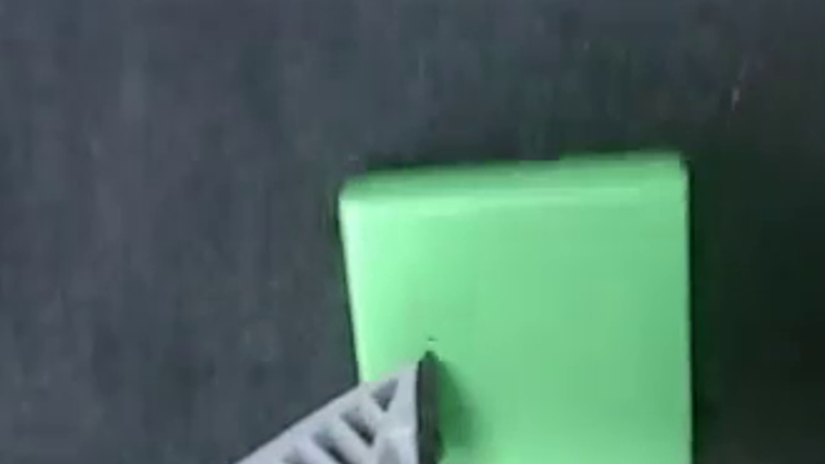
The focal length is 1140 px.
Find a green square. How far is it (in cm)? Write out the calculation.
Position in the image: (537, 277)
Edges: (358, 346), (688, 320)
Size in the image = √((688 − 358)² + (346 − 320)²) = 331 px
Actual size ≈ 3.3 cm
Distance from the camera = focal length × actual size ÷ size in the image = 1140 × 3.3 ÷ 331 = 11.4 cm
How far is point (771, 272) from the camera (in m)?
0.116
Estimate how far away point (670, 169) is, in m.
0.109
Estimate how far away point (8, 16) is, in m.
0.105
